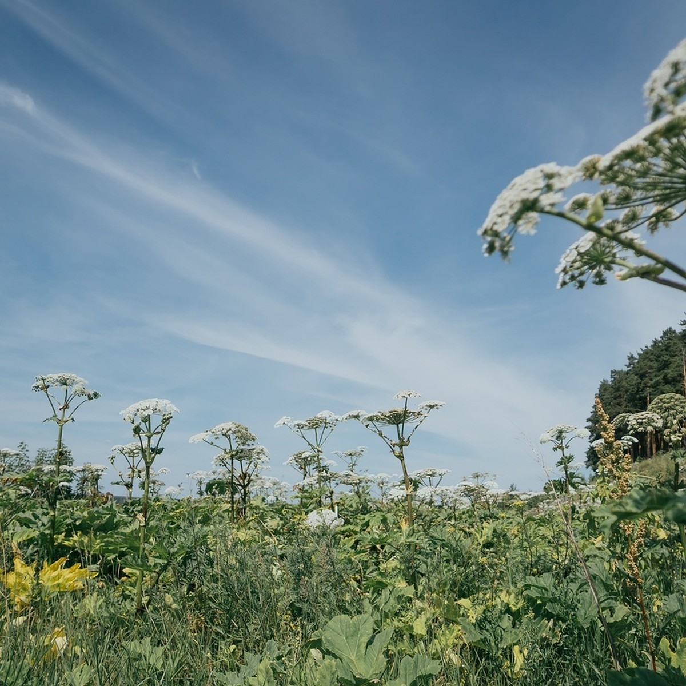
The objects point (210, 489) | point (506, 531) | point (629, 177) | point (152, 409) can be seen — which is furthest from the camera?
point (210, 489)

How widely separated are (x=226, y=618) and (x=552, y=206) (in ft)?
12.5

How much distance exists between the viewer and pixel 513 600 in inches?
137

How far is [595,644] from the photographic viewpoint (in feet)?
9.78

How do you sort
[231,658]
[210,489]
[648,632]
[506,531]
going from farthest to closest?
1. [210,489]
2. [506,531]
3. [231,658]
4. [648,632]

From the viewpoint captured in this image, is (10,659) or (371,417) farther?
(371,417)

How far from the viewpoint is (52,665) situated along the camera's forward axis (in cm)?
296

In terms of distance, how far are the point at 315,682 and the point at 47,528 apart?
4.42 meters

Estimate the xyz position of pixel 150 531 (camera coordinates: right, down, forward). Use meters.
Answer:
(-2.00, 1.96, 5.68)

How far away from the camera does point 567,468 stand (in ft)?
21.0

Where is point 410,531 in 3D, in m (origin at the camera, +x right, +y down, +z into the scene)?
(0.66, 1.85, 5.38)

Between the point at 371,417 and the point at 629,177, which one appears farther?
the point at 371,417

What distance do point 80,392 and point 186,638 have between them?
13.1ft

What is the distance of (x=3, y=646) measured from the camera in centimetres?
326

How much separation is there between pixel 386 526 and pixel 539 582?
438cm

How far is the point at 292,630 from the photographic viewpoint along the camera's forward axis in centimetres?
389

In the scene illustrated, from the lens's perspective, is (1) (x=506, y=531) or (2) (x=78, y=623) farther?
(1) (x=506, y=531)

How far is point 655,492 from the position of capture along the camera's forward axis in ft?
5.05

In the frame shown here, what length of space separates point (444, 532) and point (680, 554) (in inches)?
79.0

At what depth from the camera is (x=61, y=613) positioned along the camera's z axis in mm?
4043

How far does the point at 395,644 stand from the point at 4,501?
6043mm

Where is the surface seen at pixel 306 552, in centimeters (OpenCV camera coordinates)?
(-30, 173, 451)

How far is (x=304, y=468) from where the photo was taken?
35.8 ft
